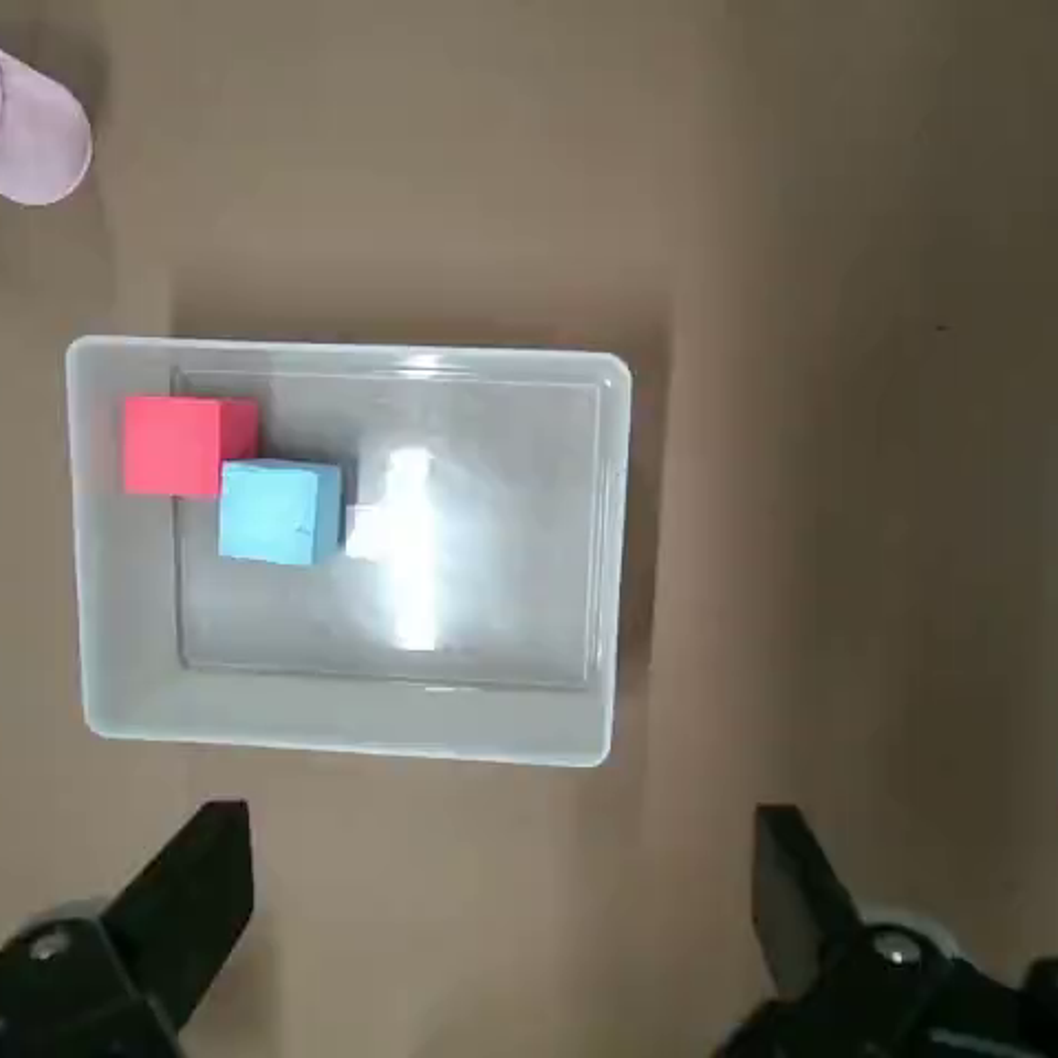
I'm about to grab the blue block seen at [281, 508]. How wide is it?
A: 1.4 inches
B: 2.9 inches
B
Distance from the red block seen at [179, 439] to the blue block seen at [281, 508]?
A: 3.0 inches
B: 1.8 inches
A
